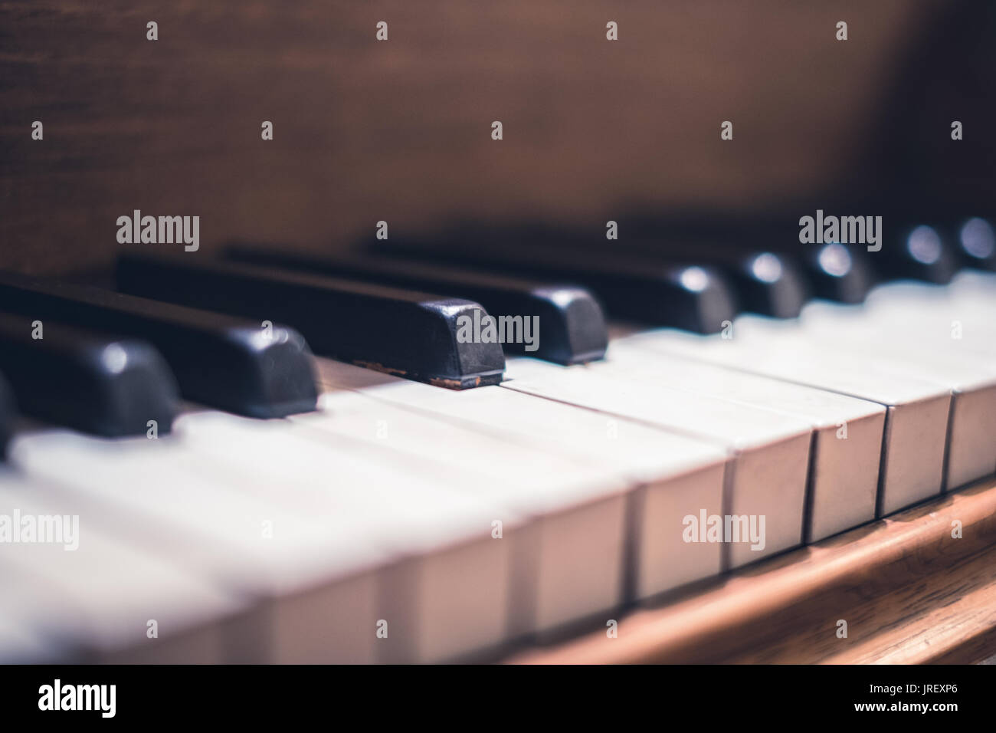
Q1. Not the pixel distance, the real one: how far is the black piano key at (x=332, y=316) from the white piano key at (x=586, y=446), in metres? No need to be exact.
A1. approx. 0.07 meters

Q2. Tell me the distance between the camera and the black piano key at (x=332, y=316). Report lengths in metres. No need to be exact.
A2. approx. 0.29 meters

